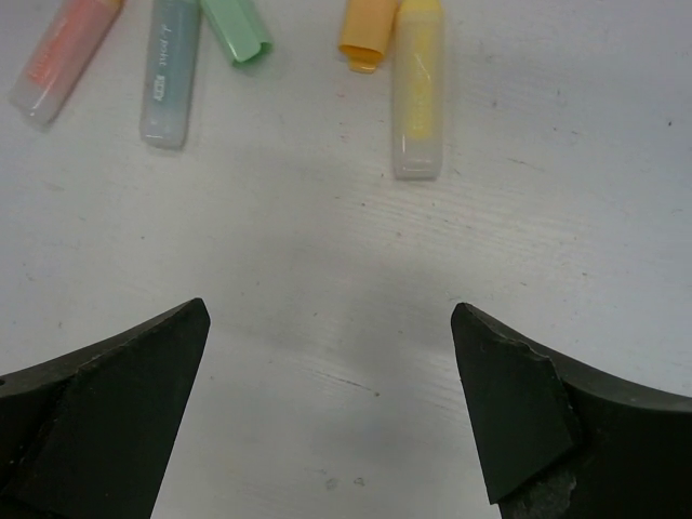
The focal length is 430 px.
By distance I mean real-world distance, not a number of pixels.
Distance between pixel (142, 100) and pixel (60, 24) please
No need to be exact.
Answer: Just about 2 inches.
How far does pixel (351, 93) lie from the point of view of this shot? No need to be exact.
Answer: It's roughly 9 inches from the lens.
What's the depth of pixel (60, 24) in this frame? No need to be exact.
Answer: Pixel (60, 24) sits about 9 inches away.
Tell me how far into the scene pixel (142, 100) sits, measured from the camera. No need to be exact.
Answer: I'd estimate 9 inches.
please estimate depth for pixel (401, 504)
No need to be exact.
Answer: Roughly 9 inches.
Compare the depth of pixel (68, 477) and pixel (23, 26). Which is farther?
Answer: Pixel (23, 26), I'd say.
Tell me the distance from the camera to pixel (43, 121). No need to be exact.
Answer: Looks like 9 inches.
